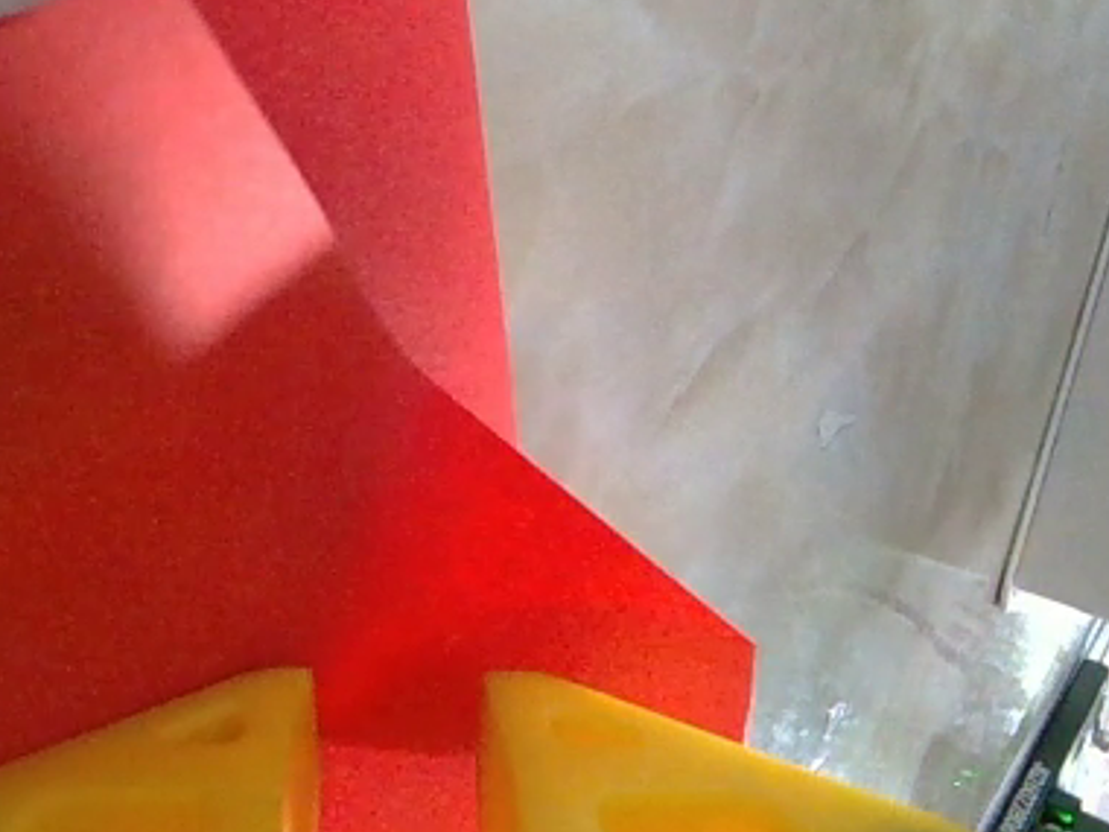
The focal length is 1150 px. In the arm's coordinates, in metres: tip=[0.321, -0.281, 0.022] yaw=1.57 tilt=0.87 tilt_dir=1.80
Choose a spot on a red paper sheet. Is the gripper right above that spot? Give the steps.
Red paper sheet: at (7, 334)
Where the gripper would land: (382, 719)
Gap right in the image ~ -0.027 m
Gap up in the image ~ 0.038 m
Image right, in the arm's axes = (cos(yaw), sin(yaw)) = (cos(1.57), sin(1.57)) = (0.001, 1.000)
Image up, in the arm's axes = (-sin(yaw), cos(yaw)) = (-1.000, 0.001)
Move = gap right * image right + gap up * image up = -0.027 * (0.001, 1.000) + 0.038 * (-1.000, 0.001) = (-0.038, -0.027) m
New position = tip + move = (0.321, -0.281) + (-0.038, -0.027) = (0.283, -0.308) m
Length of the move = sqrt((-0.038)**2 + (-0.027)**2) = 0.047 m
Lined up (within 0.02 m)? 0.047 >= 0.02, so no
